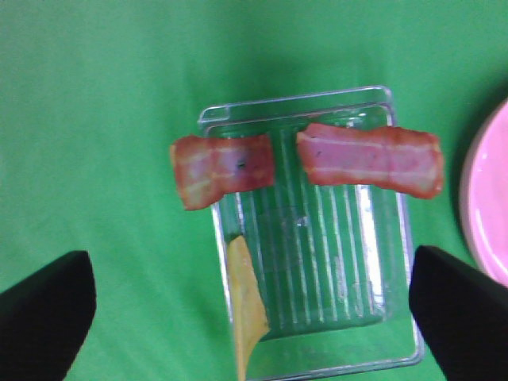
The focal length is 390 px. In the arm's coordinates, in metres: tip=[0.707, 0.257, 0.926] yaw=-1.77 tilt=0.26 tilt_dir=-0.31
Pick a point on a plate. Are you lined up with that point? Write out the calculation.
Plate: at (484, 182)
Going straight down, the gripper lands at: (240, 188)
Offset right in the image ≈ 0.197 m
Offset up in the image ≈ 0.007 m
Image right, in the arm's axes = (cos(yaw), sin(yaw)) = (cos(-1.77), sin(-1.77)) = (-0.198, -0.980)
Image up, in the arm's axes = (-sin(yaw), cos(yaw)) = (0.980, -0.198)
Move = offset right × image right + offset up × image up = 0.197 × (-0.198, -0.980) + 0.007 × (0.980, -0.198) = (-0.032, -0.194) m
New position = tip + move = (0.707, 0.257) + (-0.032, -0.194) = (0.675, 0.063) m
Distance to move = √((-0.032)² + (-0.194)²) = 0.197 m
Lined up (within 0.02 m)? 0.197 ≥ 0.02, so no
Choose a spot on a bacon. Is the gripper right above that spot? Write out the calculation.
Bacon: at (399, 159)
Going straight down, the gripper lands at: (240, 188)
Offset right in the image ≈ 0.101 m
Offset up in the image ≈ 0.029 m
Image right, in the arm's axes = (cos(yaw), sin(yaw)) = (cos(-1.77), sin(-1.77)) = (-0.198, -0.980)
Image up, in the arm's axes = (-sin(yaw), cos(yaw)) = (0.980, -0.198)
Move = offset right × image right + offset up × image up = 0.101 × (-0.198, -0.980) + 0.029 × (0.980, -0.198) = (0.008, -0.105) m
New position = tip + move = (0.707, 0.257) + (0.008, -0.105) = (0.715, 0.152) m
Distance to move = √(0.008² + (-0.105)²) = 0.105 m
Lined up (within 0.02 m)? 0.105 ≥ 0.02, so no
